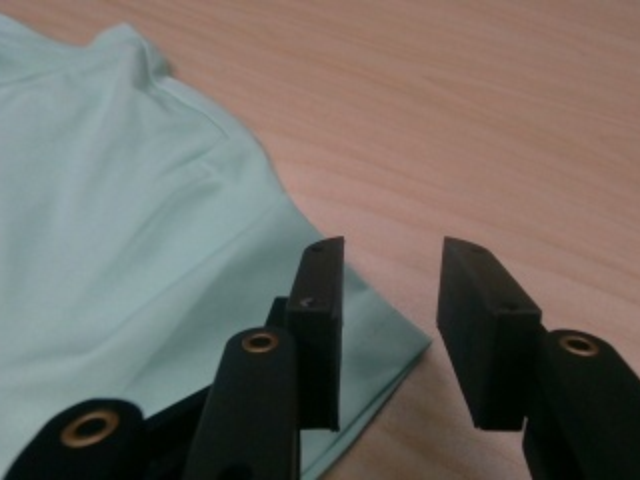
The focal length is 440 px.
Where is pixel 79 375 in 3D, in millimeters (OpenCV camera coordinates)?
(-62, 35, 117)

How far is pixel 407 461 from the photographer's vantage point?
101 millimetres

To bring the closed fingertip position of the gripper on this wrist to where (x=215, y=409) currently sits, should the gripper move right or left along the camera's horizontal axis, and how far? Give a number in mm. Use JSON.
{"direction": "left", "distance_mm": 29}

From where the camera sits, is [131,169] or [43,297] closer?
[43,297]

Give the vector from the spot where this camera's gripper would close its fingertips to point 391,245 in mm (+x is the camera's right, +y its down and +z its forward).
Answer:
(6, -5, 23)

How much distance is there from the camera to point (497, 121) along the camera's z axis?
16.4 cm

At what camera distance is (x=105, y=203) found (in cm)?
15.1

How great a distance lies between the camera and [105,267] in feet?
0.448

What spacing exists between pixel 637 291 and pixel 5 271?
18.9 cm

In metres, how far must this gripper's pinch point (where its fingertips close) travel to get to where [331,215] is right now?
0.037

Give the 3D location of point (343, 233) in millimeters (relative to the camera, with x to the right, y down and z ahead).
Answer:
(8, -2, 138)

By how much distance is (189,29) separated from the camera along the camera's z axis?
21.0 cm

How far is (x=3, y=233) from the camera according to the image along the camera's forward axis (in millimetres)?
146

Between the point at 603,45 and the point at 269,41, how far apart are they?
153 mm

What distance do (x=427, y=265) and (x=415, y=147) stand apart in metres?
0.050

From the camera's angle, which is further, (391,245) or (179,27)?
(179,27)

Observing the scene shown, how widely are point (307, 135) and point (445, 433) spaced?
11.2 cm

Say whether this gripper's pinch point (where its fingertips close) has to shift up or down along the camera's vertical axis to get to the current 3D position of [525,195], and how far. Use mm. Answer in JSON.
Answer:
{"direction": "up", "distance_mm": 22}

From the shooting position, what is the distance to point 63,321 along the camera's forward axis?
127 millimetres

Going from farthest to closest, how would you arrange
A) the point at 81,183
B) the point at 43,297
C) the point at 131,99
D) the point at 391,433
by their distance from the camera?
the point at 131,99, the point at 81,183, the point at 43,297, the point at 391,433

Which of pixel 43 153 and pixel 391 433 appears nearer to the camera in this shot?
pixel 391 433

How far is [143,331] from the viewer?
105 mm

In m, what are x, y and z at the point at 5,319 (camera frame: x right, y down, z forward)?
(-0.089, 0.022, 0.128)

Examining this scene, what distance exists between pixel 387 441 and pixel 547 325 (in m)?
0.055

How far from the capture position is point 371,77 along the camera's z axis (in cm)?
18.3

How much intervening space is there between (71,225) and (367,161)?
101mm

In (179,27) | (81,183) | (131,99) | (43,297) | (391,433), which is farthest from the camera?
(179,27)
